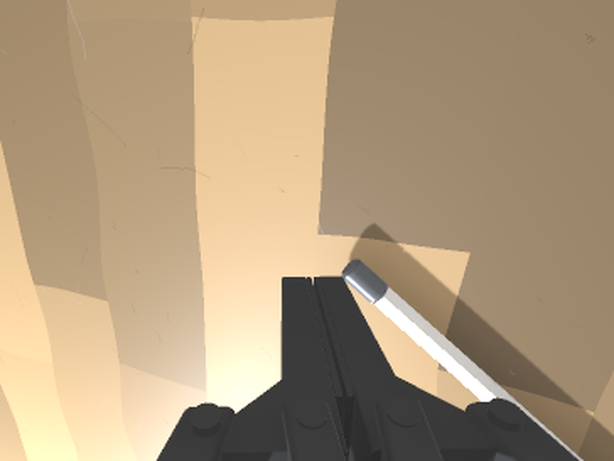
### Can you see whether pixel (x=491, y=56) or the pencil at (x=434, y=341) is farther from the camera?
The pencil at (x=434, y=341) is deeper.

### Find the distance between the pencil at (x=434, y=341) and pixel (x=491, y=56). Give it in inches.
Close to 3.7 inches.

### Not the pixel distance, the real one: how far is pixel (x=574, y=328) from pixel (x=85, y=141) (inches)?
About 7.6 inches, straight-line.

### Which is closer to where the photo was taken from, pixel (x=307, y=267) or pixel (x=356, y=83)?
Pixel (x=356, y=83) is the nearer one.

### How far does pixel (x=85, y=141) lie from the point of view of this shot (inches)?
About 6.1 inches from the camera.

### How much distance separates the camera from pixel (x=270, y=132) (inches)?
I'd say 5.3 inches.

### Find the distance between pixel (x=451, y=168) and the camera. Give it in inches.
5.0 inches or so.

